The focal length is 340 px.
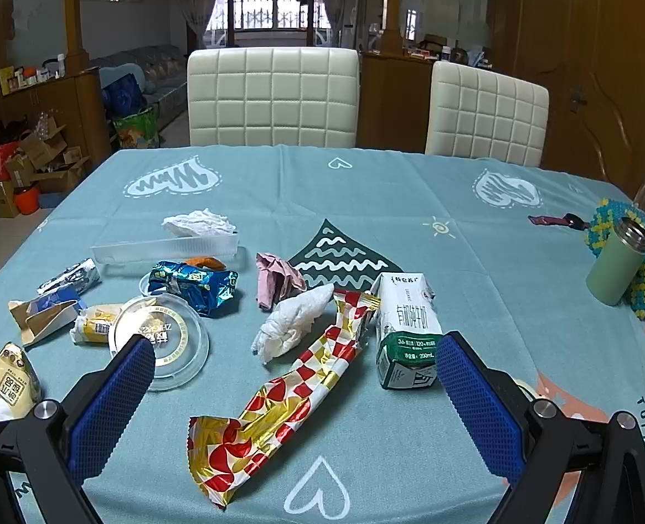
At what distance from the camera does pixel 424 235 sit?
43.5 cm

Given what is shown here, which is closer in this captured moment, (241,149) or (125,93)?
(241,149)

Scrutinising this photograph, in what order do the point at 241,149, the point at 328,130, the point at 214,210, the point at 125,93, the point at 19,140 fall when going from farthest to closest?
1. the point at 125,93
2. the point at 19,140
3. the point at 328,130
4. the point at 241,149
5. the point at 214,210

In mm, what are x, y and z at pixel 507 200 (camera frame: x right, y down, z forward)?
(338, -107, 547)

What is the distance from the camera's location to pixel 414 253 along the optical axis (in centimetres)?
40.6

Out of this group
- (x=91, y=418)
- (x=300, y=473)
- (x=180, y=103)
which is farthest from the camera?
(x=180, y=103)

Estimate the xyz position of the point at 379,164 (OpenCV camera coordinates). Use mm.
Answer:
(108, -181, 613)

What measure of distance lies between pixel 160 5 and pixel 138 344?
19.582 feet

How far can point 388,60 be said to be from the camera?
1.685 m

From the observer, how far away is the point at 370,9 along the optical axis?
3822 millimetres

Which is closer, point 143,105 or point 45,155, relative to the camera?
point 45,155

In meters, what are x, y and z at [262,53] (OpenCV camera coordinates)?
(-0.127, -0.463, 0.649)

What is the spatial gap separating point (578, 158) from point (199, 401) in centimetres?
179.9

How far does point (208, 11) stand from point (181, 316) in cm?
608.1

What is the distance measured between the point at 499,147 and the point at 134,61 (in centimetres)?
427.7

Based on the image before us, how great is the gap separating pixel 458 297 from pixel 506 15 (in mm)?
2201

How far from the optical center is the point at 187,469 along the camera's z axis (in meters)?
0.192

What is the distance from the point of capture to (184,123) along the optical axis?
3.170 m

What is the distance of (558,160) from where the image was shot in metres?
1.401

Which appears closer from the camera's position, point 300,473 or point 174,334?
point 300,473

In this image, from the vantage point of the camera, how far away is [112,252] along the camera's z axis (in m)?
0.317

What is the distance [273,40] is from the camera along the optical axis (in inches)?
189.71

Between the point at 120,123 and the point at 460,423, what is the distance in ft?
9.147
